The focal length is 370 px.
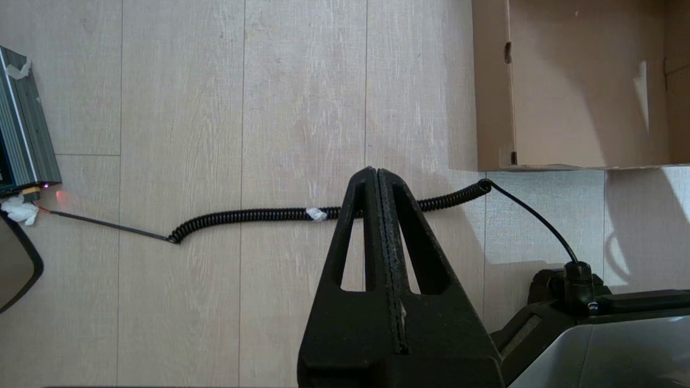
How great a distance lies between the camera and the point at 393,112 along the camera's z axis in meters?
0.635

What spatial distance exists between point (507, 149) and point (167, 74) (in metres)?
0.555

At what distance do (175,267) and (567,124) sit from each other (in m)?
0.709

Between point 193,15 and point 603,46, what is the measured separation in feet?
2.307

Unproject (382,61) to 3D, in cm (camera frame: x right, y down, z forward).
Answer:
(6.2, -22.7, 63.6)

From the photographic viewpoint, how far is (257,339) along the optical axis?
61.8 cm

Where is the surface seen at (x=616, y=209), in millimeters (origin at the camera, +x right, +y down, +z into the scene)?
(471, 26, 640)

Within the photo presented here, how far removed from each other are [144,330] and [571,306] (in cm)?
63.3

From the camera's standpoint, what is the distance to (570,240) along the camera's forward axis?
63.6cm

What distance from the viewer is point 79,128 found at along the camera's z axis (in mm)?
614

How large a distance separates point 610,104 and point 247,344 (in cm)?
74.1

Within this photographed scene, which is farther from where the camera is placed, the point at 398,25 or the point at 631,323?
the point at 398,25

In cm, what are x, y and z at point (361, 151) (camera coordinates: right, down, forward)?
(2.7, -7.2, 63.2)

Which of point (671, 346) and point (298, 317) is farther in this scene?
point (298, 317)

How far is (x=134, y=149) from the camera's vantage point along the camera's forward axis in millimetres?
617

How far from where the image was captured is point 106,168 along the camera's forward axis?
0.615m

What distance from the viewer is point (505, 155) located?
523 millimetres

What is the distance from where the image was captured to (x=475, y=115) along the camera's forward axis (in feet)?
2.090

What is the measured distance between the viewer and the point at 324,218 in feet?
1.998

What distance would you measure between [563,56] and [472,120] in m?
0.191
